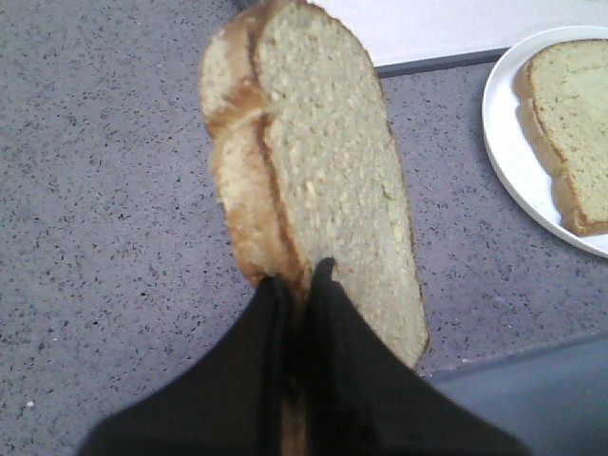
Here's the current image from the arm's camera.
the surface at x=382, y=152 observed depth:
17 cm.
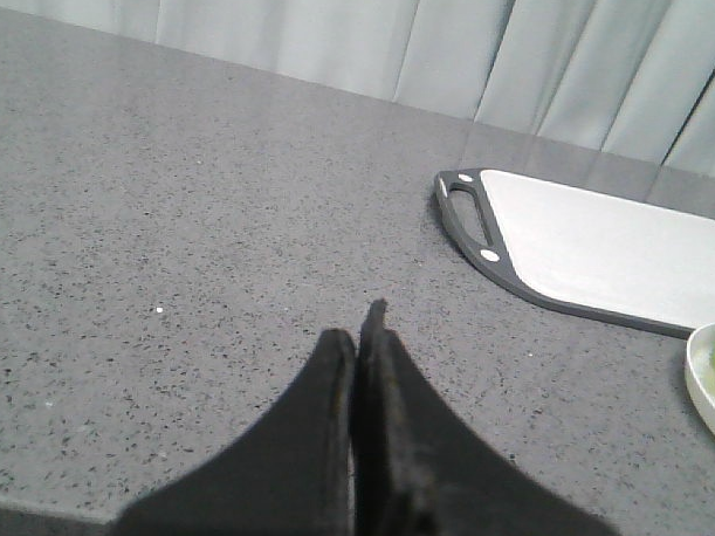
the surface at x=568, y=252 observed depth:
48 cm.
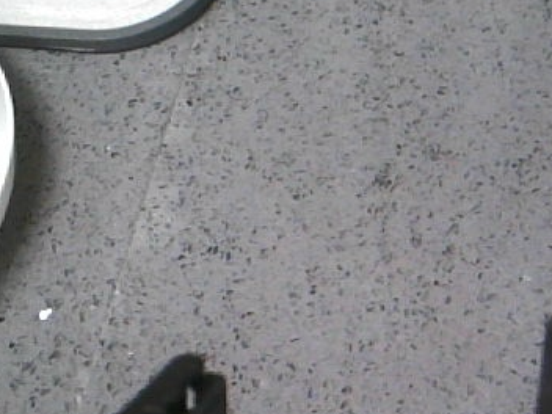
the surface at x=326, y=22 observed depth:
31 cm.
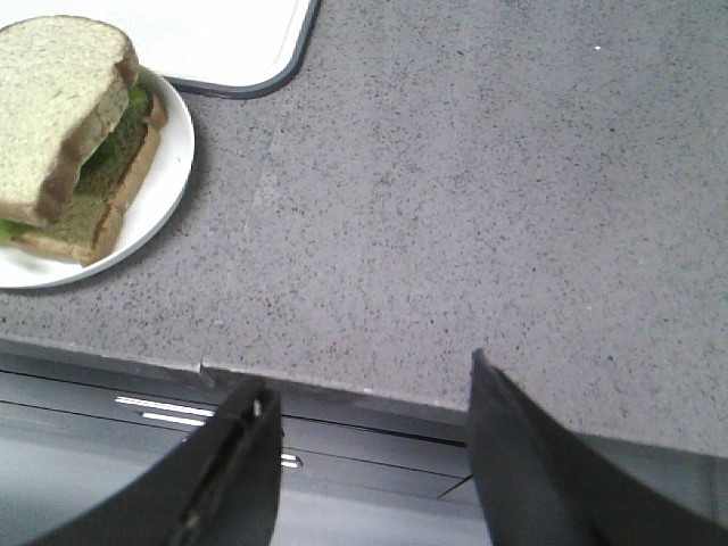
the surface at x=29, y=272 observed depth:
34 cm.
